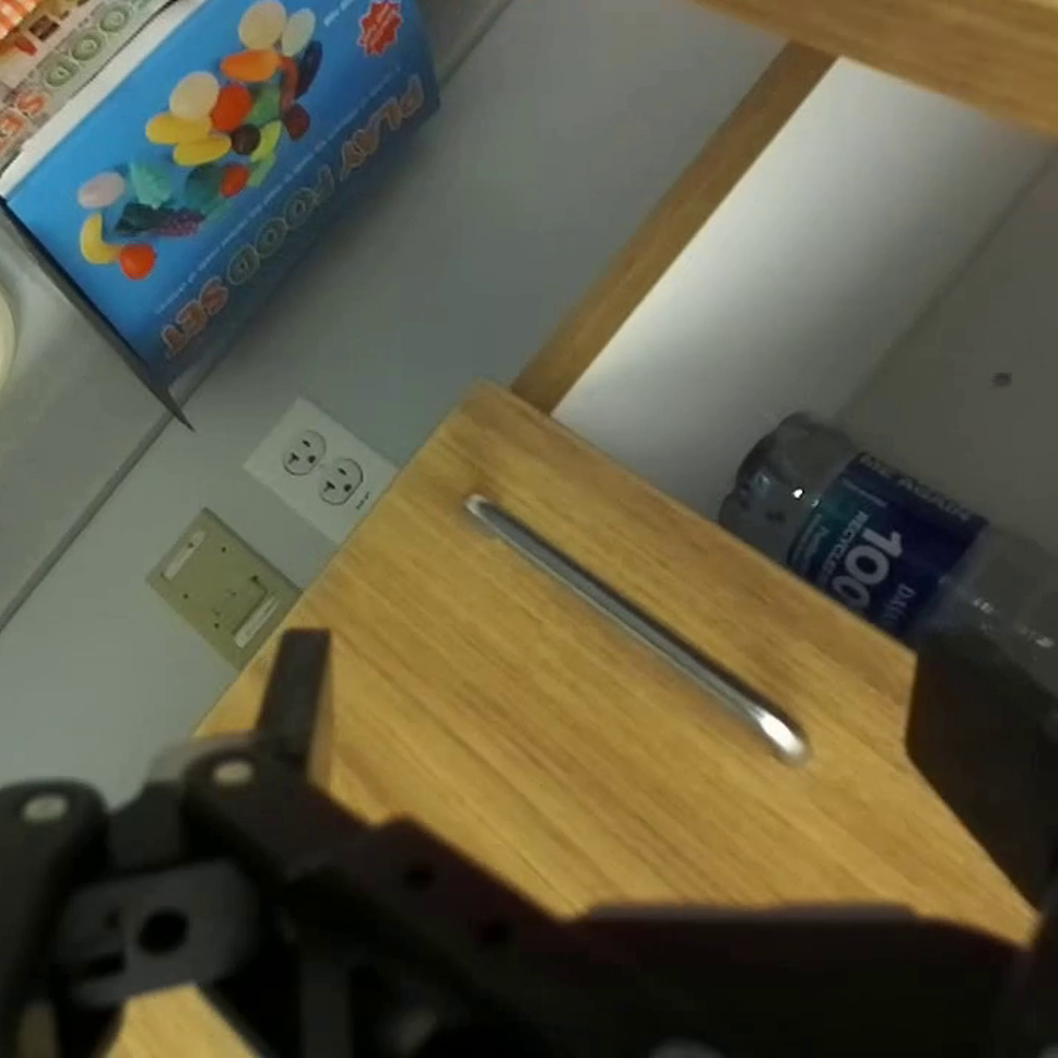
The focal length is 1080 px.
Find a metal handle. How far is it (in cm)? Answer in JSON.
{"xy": [717, 681], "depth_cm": 25.9}
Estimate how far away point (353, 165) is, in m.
0.728
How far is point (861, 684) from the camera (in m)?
0.271
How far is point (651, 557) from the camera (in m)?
0.296
